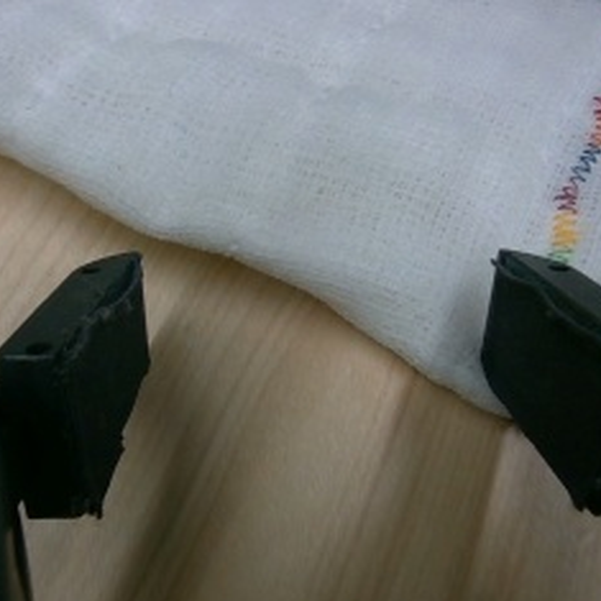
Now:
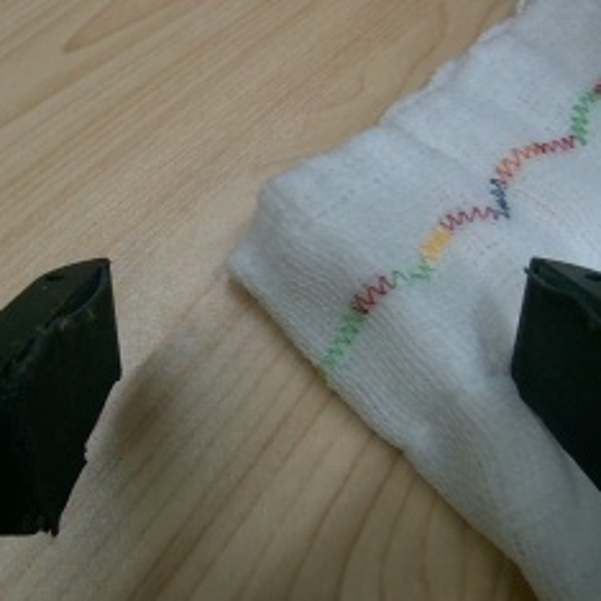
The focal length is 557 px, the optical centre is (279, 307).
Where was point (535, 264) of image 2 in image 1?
on the gripper
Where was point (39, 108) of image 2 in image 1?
out of view
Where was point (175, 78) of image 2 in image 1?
out of view
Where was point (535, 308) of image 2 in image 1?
on the gripper
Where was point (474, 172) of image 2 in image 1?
out of view
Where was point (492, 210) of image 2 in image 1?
out of view
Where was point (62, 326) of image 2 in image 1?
on the gripper
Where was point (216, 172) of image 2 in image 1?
out of view
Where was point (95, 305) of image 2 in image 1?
on the gripper
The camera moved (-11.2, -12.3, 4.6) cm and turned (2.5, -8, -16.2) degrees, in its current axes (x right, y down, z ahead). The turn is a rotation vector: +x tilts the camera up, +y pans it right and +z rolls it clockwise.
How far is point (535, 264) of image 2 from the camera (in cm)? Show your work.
In image 1: it moves with the camera, so can't triangulate
Depth ≈ 8.7 cm
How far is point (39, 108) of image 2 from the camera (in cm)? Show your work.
In image 1: out of view, so can't triangulate
Depth ≈ 13.7 cm
